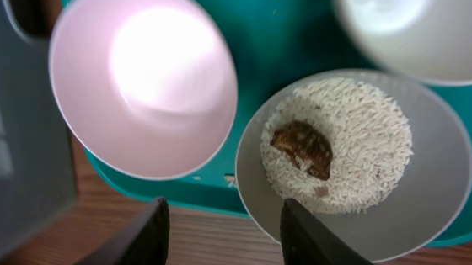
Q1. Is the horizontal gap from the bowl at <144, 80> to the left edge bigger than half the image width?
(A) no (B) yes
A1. (A)

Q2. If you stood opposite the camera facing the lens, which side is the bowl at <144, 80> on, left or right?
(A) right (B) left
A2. (A)

